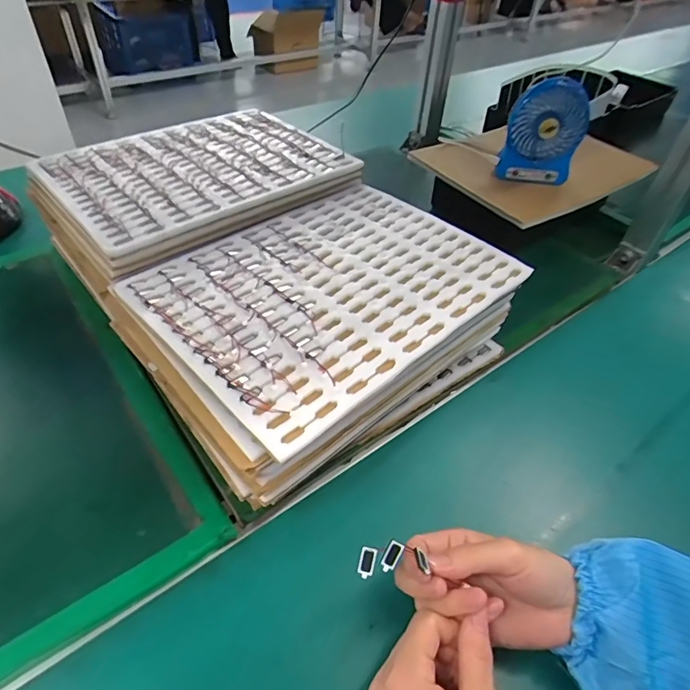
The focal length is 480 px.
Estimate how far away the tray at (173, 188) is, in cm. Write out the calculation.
Opposite edges: (28, 171), (361, 162)
Real size ≈ 39.3 cm
Apparent size = √((361 − 28)² + (171 − 162)²) = 333 px
Distance = focal length × real size ÷ apparent size = 480 × 39.3 ÷ 333 = 56.6 cm
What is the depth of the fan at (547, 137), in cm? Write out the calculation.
Opposite edges: (560, 75), (532, 182)
Real size ≈ 15.4 cm
Apparent size = √((560 − 532)² + (182 − 75)²) = 111 px
Distance = focal length × real size ÷ apparent size = 480 × 15.4 ÷ 111 = 66.6 cm
